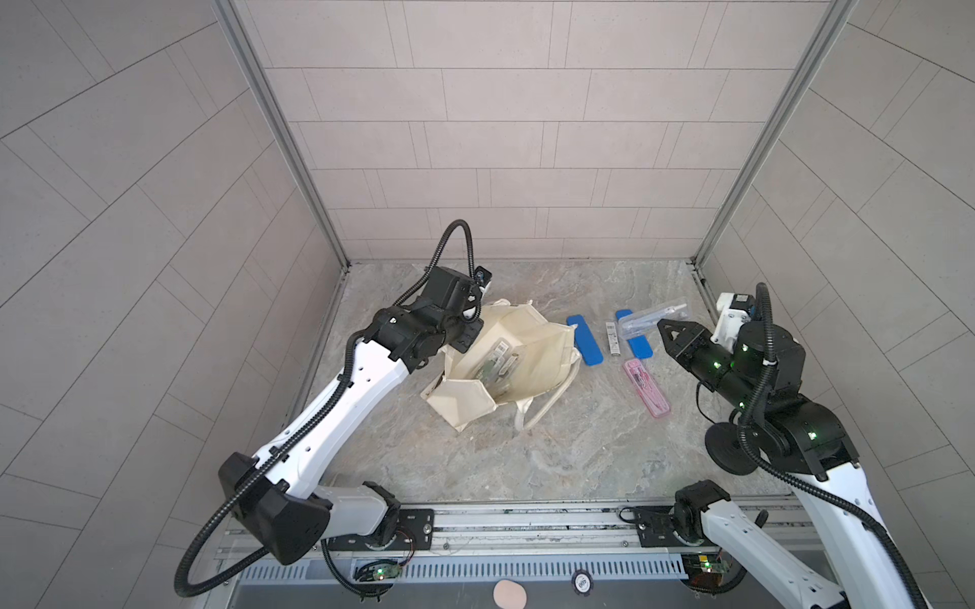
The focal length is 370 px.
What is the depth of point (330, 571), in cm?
67.6
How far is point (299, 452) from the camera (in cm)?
39.8
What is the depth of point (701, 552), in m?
0.72
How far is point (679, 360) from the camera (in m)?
0.54
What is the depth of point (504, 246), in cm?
121.6
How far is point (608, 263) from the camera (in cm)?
121.2
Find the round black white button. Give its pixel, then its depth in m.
(582, 580), 0.682 m
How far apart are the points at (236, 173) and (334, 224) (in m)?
0.34
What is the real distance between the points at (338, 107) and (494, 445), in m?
0.86
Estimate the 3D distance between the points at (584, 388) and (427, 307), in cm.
54.8
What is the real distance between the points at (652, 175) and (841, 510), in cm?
83.0
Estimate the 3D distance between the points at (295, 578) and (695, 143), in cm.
127.9
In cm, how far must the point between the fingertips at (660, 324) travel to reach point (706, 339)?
10.9
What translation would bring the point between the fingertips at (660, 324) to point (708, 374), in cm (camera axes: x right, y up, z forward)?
2.3, -6.3, -10.9
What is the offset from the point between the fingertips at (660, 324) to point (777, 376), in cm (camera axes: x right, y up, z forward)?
5.2, -4.3, -20.5
